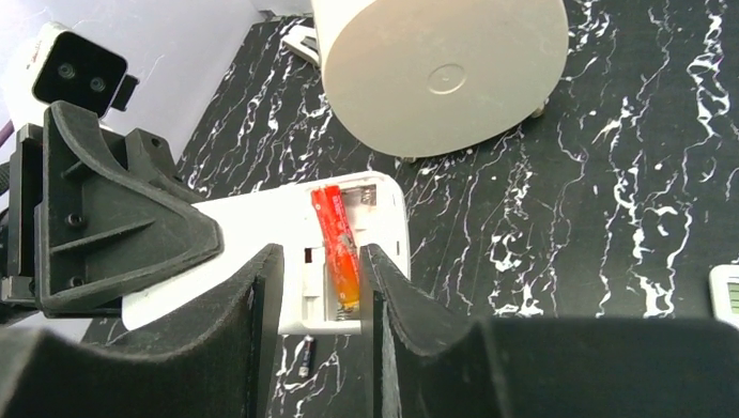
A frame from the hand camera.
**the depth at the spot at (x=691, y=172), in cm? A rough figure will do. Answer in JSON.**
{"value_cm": 45}

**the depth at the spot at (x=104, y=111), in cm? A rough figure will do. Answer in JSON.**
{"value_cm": 26}

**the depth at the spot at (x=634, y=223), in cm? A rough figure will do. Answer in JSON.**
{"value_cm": 45}

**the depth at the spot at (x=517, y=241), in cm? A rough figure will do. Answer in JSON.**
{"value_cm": 48}

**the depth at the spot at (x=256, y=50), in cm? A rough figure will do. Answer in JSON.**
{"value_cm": 84}

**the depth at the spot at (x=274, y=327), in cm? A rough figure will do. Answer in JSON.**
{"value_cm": 15}

